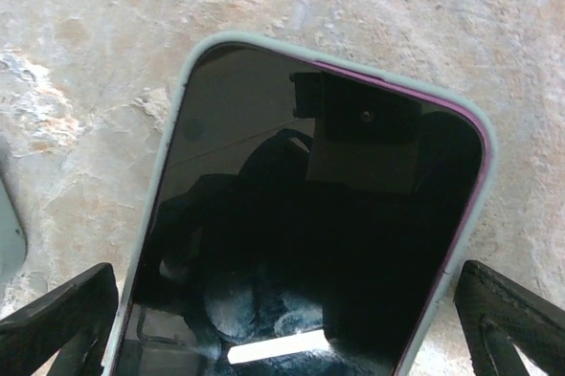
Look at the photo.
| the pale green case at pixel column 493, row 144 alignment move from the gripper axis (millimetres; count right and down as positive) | [+50, -34] |
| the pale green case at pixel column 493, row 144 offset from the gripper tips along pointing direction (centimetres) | 1.2 |
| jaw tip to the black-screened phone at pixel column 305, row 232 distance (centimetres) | 1.4 |
